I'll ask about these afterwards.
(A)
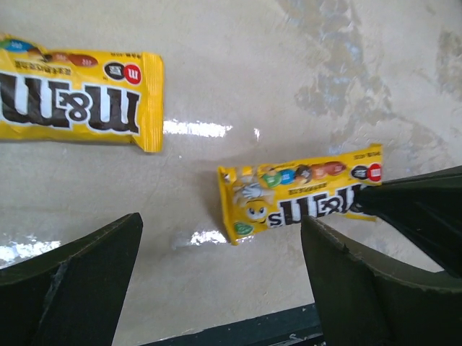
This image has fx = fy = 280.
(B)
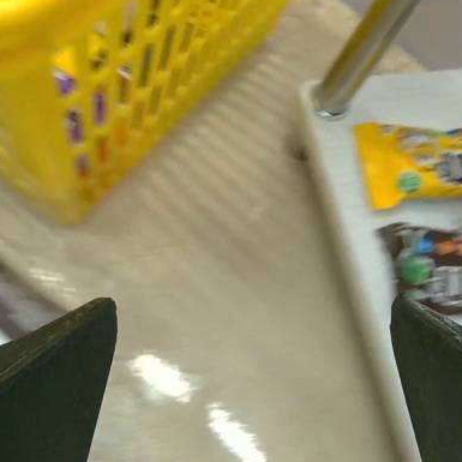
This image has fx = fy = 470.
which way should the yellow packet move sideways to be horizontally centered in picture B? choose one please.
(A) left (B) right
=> A
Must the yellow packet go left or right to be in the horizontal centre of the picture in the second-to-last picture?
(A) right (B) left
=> A
